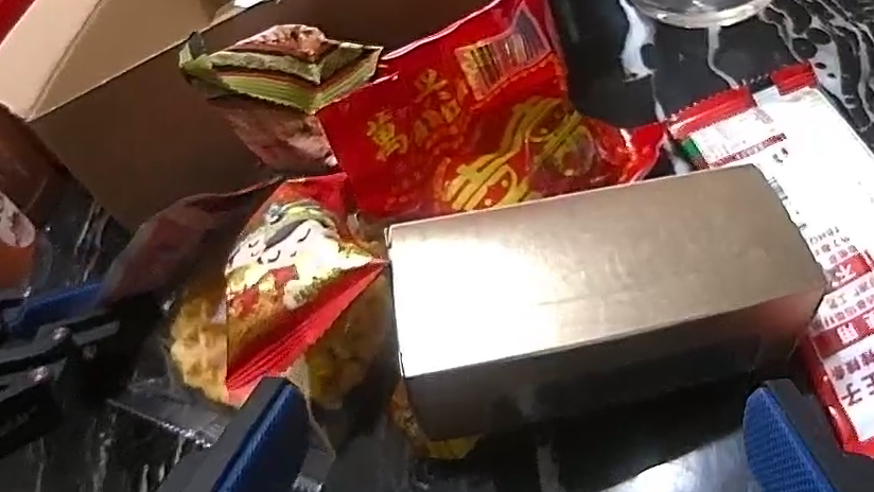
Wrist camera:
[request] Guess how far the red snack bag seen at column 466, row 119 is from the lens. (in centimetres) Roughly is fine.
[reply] 19 centimetres
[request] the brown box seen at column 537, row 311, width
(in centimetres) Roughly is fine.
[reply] 5 centimetres
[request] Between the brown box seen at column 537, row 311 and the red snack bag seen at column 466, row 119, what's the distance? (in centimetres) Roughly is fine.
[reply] 7 centimetres
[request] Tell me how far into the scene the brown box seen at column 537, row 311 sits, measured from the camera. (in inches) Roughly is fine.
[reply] 6 inches
